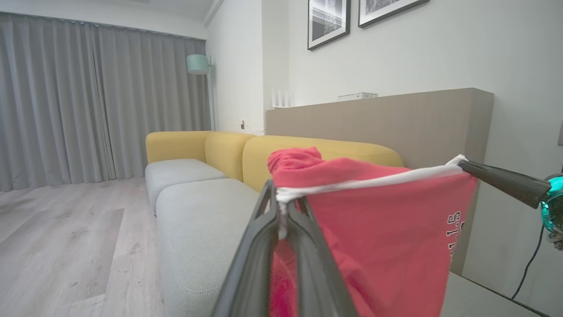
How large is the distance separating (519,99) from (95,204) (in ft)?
10.033

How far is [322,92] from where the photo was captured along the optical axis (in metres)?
1.727

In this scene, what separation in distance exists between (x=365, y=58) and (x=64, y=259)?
2.200 metres

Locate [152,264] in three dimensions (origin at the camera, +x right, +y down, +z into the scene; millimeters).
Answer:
(-718, 532, 1172)

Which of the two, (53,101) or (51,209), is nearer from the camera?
(51,209)

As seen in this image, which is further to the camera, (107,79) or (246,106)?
(107,79)

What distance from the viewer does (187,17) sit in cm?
318.7

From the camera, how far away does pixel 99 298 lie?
0.922m

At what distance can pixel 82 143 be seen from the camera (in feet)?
8.958

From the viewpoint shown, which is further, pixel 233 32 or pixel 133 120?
pixel 133 120

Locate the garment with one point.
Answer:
(387, 237)

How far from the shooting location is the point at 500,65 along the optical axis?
0.828m

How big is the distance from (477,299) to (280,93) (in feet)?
6.058

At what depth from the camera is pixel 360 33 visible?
1376 mm

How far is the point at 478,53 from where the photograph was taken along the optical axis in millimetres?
886

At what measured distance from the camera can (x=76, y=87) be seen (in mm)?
2630

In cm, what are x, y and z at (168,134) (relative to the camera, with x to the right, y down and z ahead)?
(-140.1, -42.6, 263.6)

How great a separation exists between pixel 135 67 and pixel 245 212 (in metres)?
3.185
